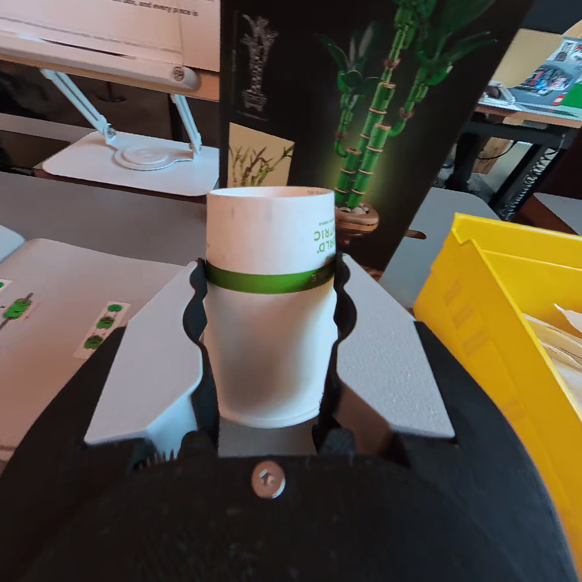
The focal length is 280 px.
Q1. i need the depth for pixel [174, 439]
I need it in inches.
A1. The camera is 2.6 inches from pixel [174, 439].

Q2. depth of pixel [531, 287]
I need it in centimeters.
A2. That's 27.2 centimeters.

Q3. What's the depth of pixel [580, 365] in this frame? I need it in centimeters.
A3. 20.0 centimeters or so.

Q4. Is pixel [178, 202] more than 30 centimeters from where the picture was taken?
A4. Yes

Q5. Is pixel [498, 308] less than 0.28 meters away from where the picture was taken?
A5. Yes

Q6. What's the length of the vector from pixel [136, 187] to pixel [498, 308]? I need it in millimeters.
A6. Estimated: 397 millimeters.

